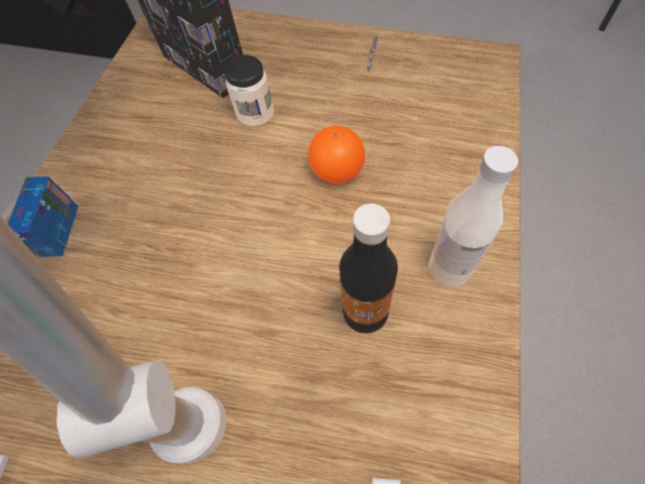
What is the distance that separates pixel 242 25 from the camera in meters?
0.839

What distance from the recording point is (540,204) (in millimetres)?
1387

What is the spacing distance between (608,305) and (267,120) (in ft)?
3.750

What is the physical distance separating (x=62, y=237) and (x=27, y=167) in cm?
121.4

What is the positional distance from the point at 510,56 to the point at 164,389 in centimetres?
77.6

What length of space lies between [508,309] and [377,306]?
8.08 inches

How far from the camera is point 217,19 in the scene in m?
0.647

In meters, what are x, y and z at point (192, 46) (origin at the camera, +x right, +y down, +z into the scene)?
(-0.200, -0.305, 0.687)

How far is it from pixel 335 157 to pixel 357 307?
22.8cm

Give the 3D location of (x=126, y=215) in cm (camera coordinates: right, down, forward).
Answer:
(-28.1, -3.9, 64.7)

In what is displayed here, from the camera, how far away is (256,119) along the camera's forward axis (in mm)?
695

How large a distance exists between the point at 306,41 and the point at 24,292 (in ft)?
2.313

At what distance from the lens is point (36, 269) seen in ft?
0.828

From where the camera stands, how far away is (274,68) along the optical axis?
2.552 feet

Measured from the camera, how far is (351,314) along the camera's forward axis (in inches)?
19.26

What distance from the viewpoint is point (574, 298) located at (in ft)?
4.013

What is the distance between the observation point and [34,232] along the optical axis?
0.570 meters

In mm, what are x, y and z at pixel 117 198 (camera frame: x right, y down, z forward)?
(-301, -65, 662)
